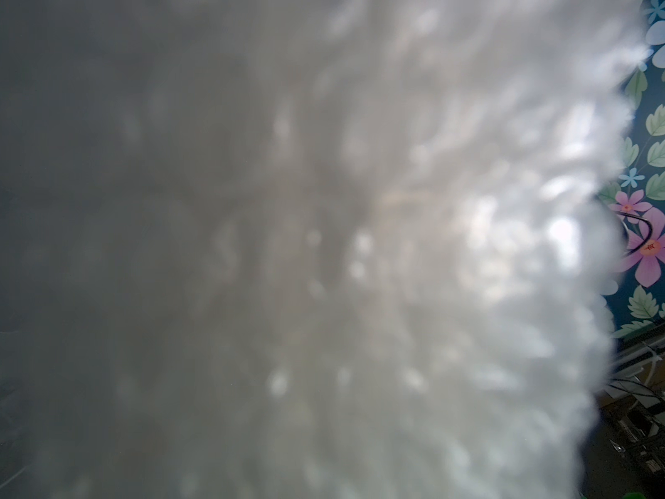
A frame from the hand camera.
Q1. If I'm looking through this camera, how far away is point (x=651, y=343)?
A1. That's 53 centimetres.

Q2. How far off is point (x=657, y=314) from whoever took this picture?
A2. Point (x=657, y=314) sits about 54 centimetres away.

Q3. Please tell me the depth of point (x=628, y=125) as seen from the camera.
A3. It's about 49 centimetres away.

Q4. Quick one: depth of point (x=618, y=305)?
A4. Roughly 55 centimetres.

Q5. camera to point (x=648, y=273) distance pls
A5. Roughly 53 centimetres from the viewpoint.

Q6. What's the length of the vector from point (x=618, y=305) to point (x=628, y=125)?
A6. Looks like 31 centimetres.

